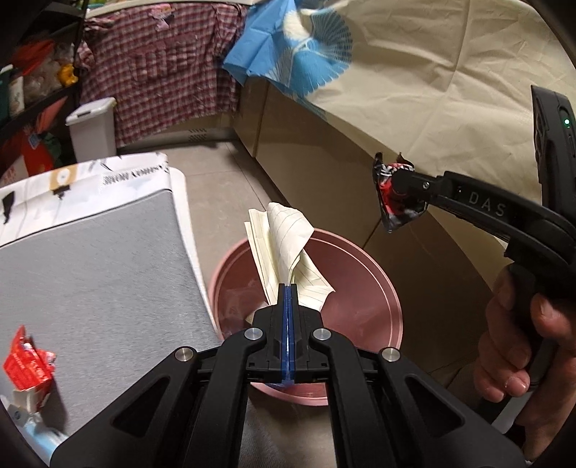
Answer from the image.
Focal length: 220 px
Q: Does the spot at (395, 122) lie farther from the camera than the spot at (204, 79)?
1) Yes 2) No
A: 2
Q: ok so the spot at (458, 319) and the spot at (346, 328), which one is further away from the camera in this shot
1) the spot at (458, 319) 2) the spot at (346, 328)
A: 2
Q: How distant is the spot at (478, 203) from the spot at (458, 319)?
1) 563 millimetres 2) 297 millimetres
A: 2
Q: Q: distance between the spot at (234, 144) and the spot at (346, 328)?
1) 448 millimetres 2) 285 millimetres 3) 1102 millimetres 4) 702 millimetres
A: 3
Q: Say whether the spot at (234, 144) is located less than 2000 millimetres from the camera that shot this.
1) Yes 2) No
A: 1
